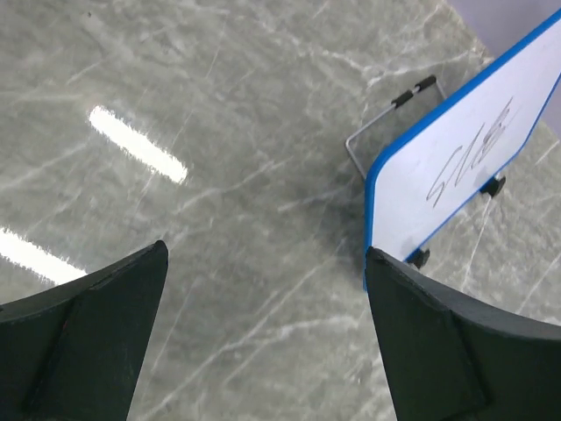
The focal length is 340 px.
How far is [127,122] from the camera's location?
0.30 metres

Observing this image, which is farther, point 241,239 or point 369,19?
point 369,19

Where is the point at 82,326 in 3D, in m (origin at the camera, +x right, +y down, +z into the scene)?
(-0.050, 0.029, 0.087)

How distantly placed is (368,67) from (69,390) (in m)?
0.40

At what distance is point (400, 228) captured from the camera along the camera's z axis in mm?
316

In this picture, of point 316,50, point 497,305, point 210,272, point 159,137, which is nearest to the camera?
point 159,137

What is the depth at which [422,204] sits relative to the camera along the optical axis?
31.7 cm

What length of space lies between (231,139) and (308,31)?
14.3cm

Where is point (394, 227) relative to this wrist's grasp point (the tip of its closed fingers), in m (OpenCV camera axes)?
(0.108, -0.005, 0.154)

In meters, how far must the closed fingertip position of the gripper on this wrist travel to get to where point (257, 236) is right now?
0.20

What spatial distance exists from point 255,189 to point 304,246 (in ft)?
0.27

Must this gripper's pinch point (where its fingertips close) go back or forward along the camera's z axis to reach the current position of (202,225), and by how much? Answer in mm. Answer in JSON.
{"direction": "forward", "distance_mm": 180}

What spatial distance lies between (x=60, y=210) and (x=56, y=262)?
45 mm

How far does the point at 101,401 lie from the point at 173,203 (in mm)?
236

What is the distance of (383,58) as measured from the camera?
0.39 meters

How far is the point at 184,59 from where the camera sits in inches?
12.41

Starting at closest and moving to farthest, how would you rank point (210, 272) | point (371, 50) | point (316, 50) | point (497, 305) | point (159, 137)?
point (159, 137) < point (210, 272) < point (316, 50) < point (371, 50) < point (497, 305)

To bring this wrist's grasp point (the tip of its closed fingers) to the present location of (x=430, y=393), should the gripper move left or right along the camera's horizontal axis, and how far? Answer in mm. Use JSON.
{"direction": "right", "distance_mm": 43}

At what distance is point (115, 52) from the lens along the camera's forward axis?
0.967 ft

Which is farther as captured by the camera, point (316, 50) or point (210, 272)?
point (316, 50)

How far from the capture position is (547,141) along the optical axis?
0.50 metres

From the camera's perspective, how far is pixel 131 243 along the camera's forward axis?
308 mm

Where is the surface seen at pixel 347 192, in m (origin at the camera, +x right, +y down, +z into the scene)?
(0.077, -0.023, 0.385)

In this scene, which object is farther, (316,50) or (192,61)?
(316,50)

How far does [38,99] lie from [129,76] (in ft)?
0.24

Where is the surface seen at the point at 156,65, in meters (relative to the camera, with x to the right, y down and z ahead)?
(-0.111, -0.133, 0.307)

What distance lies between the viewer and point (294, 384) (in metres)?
0.38
